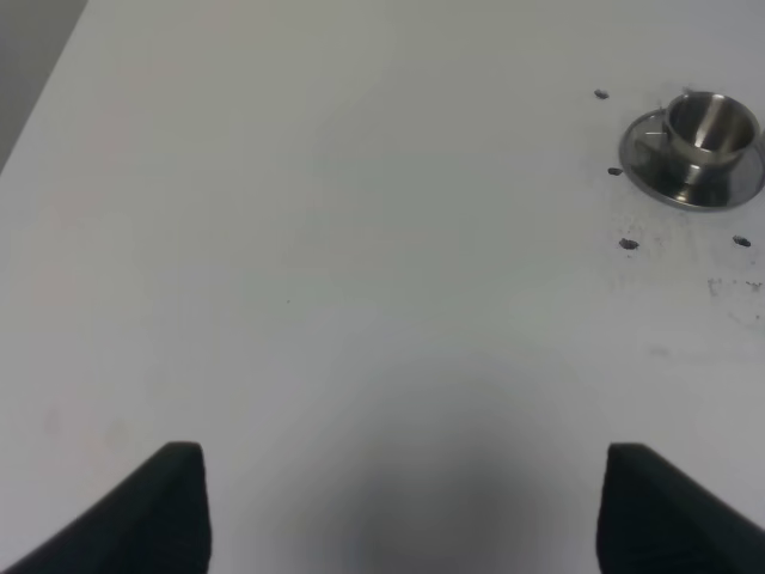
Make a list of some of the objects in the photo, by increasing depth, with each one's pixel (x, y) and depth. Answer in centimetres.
1. metal cup: [707, 133], 48.3 cm
2. metal saucer: [642, 158], 49.2 cm

